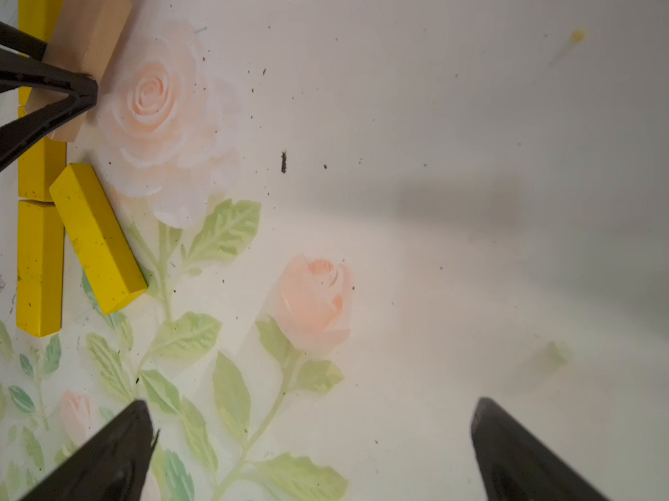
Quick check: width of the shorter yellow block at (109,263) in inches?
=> approximately 1.3 inches
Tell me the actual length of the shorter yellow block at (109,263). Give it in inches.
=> approximately 3.7 inches
